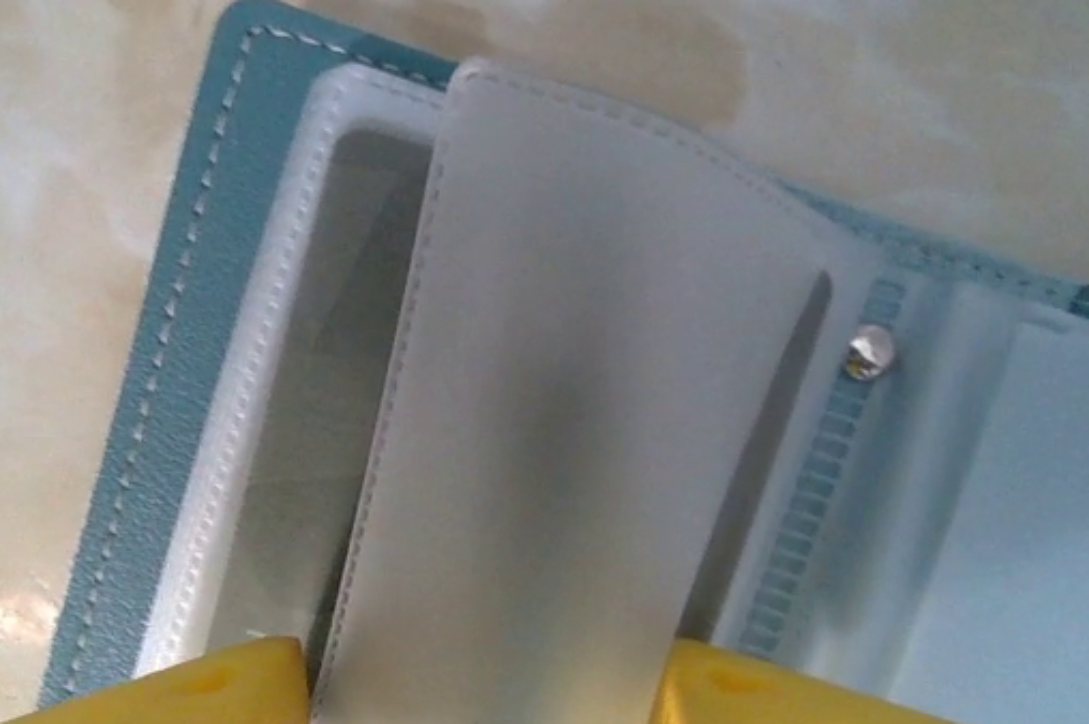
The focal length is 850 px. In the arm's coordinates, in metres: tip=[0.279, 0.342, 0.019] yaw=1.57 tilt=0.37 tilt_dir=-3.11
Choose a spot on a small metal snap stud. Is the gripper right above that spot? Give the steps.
Small metal snap stud: at (873, 350)
Where the gripper would land: (475, 680)
Gap right in the image ≈ 0.044 m
Gap up in the image ≈ 0.036 m
Image right, in the arm's axes = (cos(yaw), sin(yaw)) = (cos(1.57), sin(1.57)) = (0.001, 1.000)
Image up, in the arm's axes = (-sin(yaw), cos(yaw)) = (-1.000, 0.001)
Move = gap right · image right + gap up · image up = 0.044 · (0.001, 1.000) + 0.036 · (-1.000, 0.001) = (-0.036, 0.044) m
Goal = tip + move = (0.279, 0.342) + (-0.036, 0.044) = (0.243, 0.386) m
Distance to move = √((-0.036)² + 0.044²) = 0.057 m
Lined up (within 0.02 m)? 0.057 ≥ 0.02, so no
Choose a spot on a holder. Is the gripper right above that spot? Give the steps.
Holder: at (181, 375)
Where the gripper would land: (475, 680)
Gap right in the image ≈ -0.033 m
Gap up in the image ≈ 0.034 m
Image right, in the arm's axes = (cos(yaw), sin(yaw)) = (cos(1.57), sin(1.57)) = (0.001, 1.000)
Image up, in the arm's axes = (-sin(yaw), cos(yaw)) = (-1.000, 0.001)
Move = gap right · image right + gap up · image up = -0.033 · (0.001, 1.000) + 0.034 · (-1.000, 0.001) = (-0.034, -0.033) m
Goal = tip + move = (0.279, 0.342) + (-0.034, -0.033) = (0.245, 0.309) m
Distance to move = √((-0.034)² + (-0.033)²) = 0.047 m
Lined up (within 0.02 m)? 0.047 ≥ 0.02, so no
